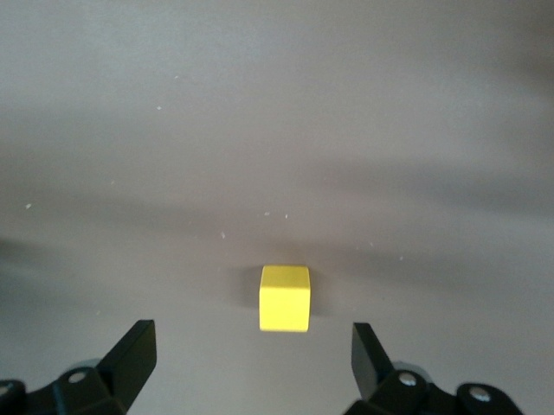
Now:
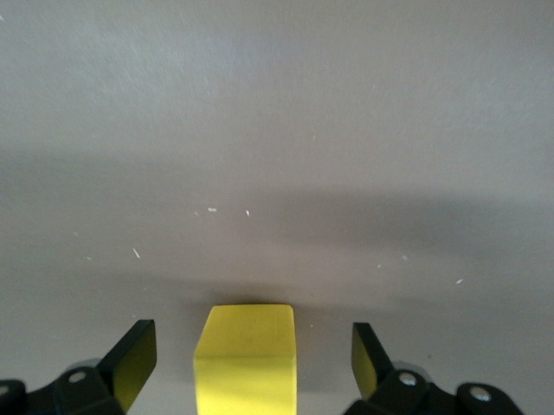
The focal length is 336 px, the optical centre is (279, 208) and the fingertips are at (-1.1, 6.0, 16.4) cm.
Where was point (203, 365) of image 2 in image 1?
[266, 293]
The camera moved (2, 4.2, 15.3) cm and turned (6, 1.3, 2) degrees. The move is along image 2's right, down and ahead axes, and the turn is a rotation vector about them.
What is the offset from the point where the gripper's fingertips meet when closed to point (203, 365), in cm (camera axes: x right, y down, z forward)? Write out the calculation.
In image 1: (266, 293)
Lens distortion: small
Without the rotation = (266, 293) rotated by (-6, -1.3, -2) degrees = (262, 332)
Parallax in x = 262 - 203 = 59 px
Pixels from centre = 262 - 279 = -17 px
Depth = (focal length · move right - pixels from centre · move ahead) / parallax = (336 · 2 - (-17) · 15.3) / 59 = (672 - (-260.1)) / 59 = 932.1 / 59 = 15.8 cm
Right of the camera = (x - centre x) · depth / focal length = (203 - 279) · 15.8 / 336 = -3.6 cm
Down from the camera = (y - centre y) · depth / focal length = (365 - 208) · 15.8 / 336 = 7.4 cm
Offset = (right, down, depth) - fingertips = (-3.6, 7.4, 15.8) - (-1.1, 6.0, 16.4) = (-2.5, 1.4, -0.6) cm
If I closed now, would that point be between the fingertips? maybe
